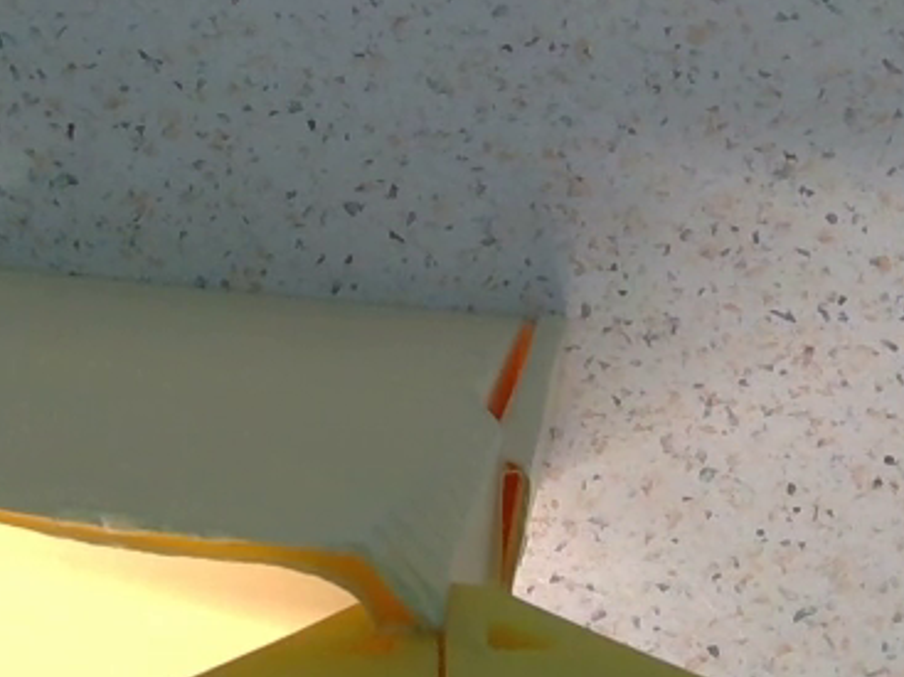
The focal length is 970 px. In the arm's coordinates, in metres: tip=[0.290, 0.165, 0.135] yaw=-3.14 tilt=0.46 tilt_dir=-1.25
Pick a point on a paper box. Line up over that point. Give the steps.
Paper box: pixel (11, 491)
Going straight down, the gripper lands at: (523, 421)
Error right in the picture ~ -0.039 m
Error up in the picture ~ 0.016 m (measured parallel to the ground, though from here the point appears below the landing spot)
Picture right, in the arm's axes = (cos(yaw), sin(yaw)) = (cos(-3.14), sin(-3.14)) = (-1.000, -0.002)
Picture up, in the arm's axes = (-sin(yaw), cos(yaw)) = (0.002, -1.000)
Move = error right * picture right + error up * picture up = -0.039 * (-1.000, -0.002) + 0.016 * (0.002, -1.000) = (0.039, -0.016) m
Goal = tip + move = (0.290, 0.165) + (0.039, -0.016) = (0.329, 0.149) m
Distance to move = sqrt(0.039**2 + (-0.016)**2) = 0.042 m
Already lined up (within 0.02 m)? 0.042 >= 0.02, so no
